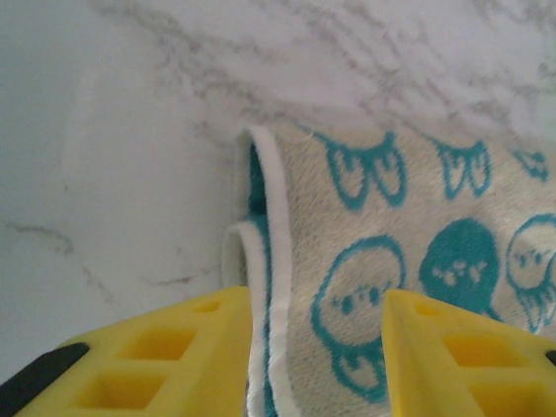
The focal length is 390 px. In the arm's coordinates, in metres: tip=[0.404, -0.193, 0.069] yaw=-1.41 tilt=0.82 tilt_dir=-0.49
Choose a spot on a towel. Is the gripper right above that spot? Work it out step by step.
Towel: pixel (504, 231)
Spot straight below the gripper: (257, 289)
Error right in the picture ≈ 0.133 m
Error up in the picture ≈ 0.019 m
Picture right, in the arm's axes = (cos(yaw), sin(yaw)) = (cos(-1.41), sin(-1.41)) = (0.160, -0.987)
Picture up, in the arm's axes = (-sin(yaw), cos(yaw)) = (0.987, 0.160)
Move = error right * picture right + error up * picture up = 0.133 * (0.160, -0.987) + 0.019 * (0.987, 0.160) = (0.040, -0.128) m
New position = tip + move = (0.404, -0.193) + (0.040, -0.128) = (0.444, -0.321) m
Length of the move = sqrt(0.040^2 + (-0.128)^2) = 0.134 m
Lined up (within 0.02 m)? 0.134 >= 0.02, so no
